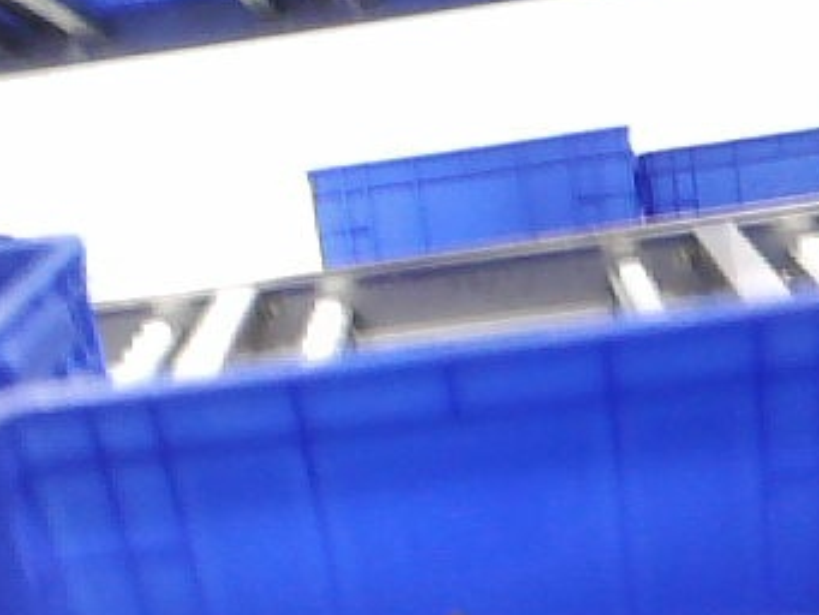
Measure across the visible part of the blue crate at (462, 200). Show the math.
Real span ≈ 42.2 cm
Opposite edges: (319, 220), (632, 174)
Span in the image = √((632 - 319)² + (220 - 174)²) = 316 px
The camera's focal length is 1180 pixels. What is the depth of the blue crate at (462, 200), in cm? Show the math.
Depth = focal length × real span / span in the image = 1180 × 42.2 / 316 = 157.6 cm
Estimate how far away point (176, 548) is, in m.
0.557
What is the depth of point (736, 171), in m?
1.922
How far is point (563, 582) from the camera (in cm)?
55.9
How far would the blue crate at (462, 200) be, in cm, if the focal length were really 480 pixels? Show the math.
Depth = focal length × real span / span in the image = 480 × 42.2 / 316 = 64.1 cm
